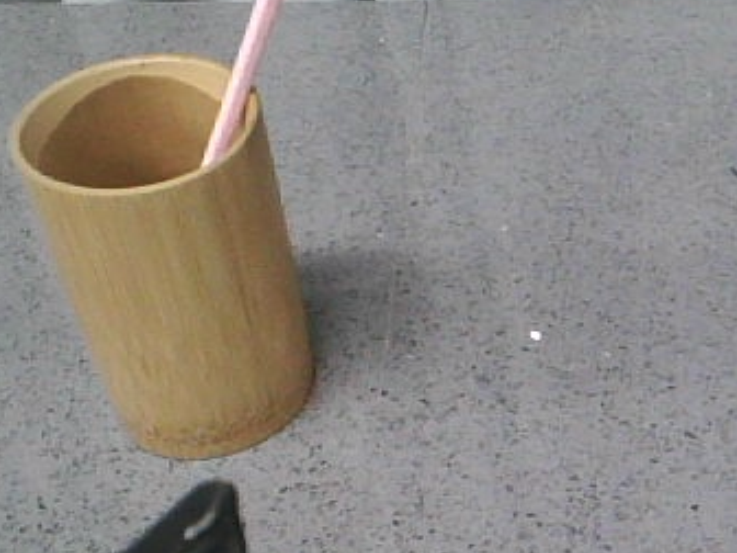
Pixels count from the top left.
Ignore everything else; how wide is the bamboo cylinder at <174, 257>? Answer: 7.4 cm
